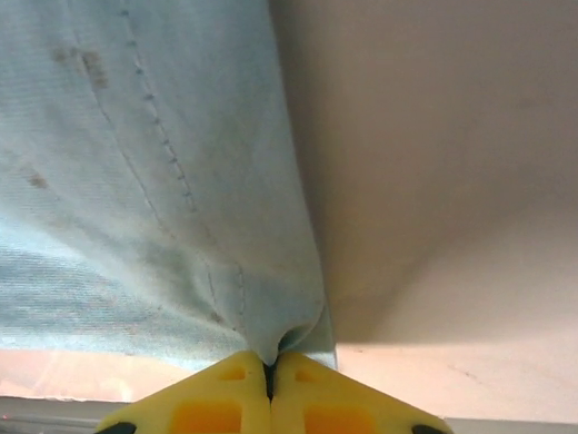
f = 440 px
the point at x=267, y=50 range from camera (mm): 58
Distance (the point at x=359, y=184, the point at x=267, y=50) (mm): 24
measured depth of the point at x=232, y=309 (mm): 95
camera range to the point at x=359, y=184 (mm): 67
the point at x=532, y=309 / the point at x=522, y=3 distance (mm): 55
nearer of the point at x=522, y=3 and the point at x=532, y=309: point at x=522, y=3
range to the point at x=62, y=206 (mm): 91
